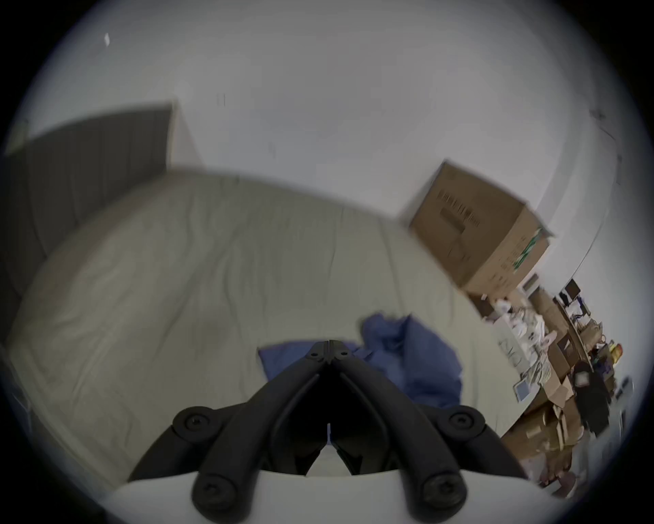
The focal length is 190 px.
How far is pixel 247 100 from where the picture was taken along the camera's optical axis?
0.651m

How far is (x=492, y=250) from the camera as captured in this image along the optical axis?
1.989ft

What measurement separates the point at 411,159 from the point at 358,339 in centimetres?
100.3

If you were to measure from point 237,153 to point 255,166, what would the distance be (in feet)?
0.412

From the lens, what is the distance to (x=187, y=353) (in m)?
0.225

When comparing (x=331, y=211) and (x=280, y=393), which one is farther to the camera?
(x=331, y=211)

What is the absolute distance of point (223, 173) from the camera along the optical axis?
758 mm

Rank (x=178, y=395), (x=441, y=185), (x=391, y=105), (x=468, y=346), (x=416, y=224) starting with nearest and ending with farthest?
(x=178, y=395) → (x=468, y=346) → (x=391, y=105) → (x=441, y=185) → (x=416, y=224)

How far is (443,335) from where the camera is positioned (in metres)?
0.480

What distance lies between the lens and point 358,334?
15.05 inches

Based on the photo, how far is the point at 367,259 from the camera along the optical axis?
621 millimetres

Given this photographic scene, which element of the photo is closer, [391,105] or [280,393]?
[280,393]

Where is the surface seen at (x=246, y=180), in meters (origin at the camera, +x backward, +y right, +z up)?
(-0.770, -0.360, 0.369)

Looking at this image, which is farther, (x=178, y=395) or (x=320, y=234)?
(x=320, y=234)

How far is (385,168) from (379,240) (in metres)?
0.472

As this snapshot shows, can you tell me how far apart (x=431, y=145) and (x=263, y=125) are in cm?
90.3

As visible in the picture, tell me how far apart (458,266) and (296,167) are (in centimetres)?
92.6

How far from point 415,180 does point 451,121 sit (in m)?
0.445

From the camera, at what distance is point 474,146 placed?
84.6cm

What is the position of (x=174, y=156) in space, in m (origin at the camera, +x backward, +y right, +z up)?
(-0.737, -0.839, 0.582)

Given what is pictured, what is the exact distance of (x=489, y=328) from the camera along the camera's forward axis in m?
0.632

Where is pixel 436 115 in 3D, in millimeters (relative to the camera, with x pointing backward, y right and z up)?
(-744, 598, 808)

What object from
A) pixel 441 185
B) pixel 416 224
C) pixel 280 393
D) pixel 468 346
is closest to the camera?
pixel 280 393
